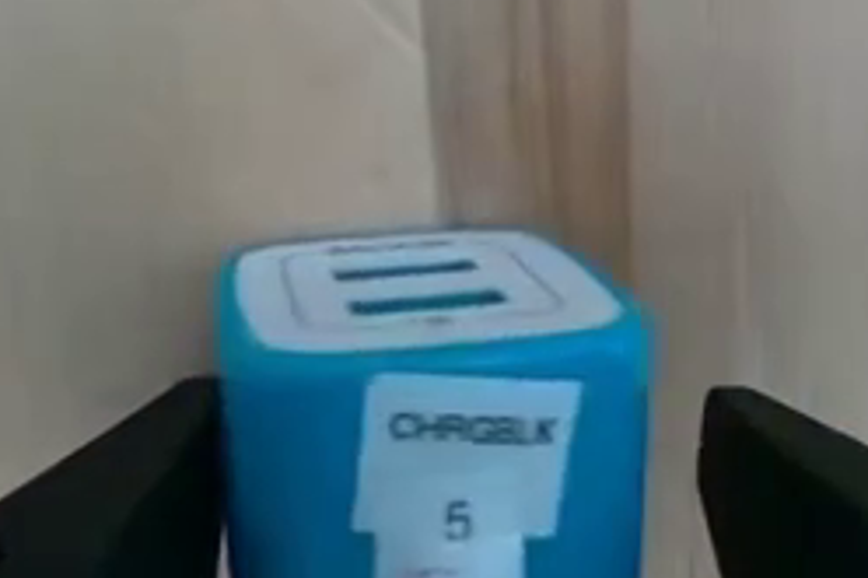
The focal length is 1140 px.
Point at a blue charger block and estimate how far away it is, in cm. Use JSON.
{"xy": [435, 352], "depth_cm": 7.9}
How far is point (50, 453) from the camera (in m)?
0.112
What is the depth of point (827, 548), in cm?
8.2
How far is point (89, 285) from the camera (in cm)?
10.8
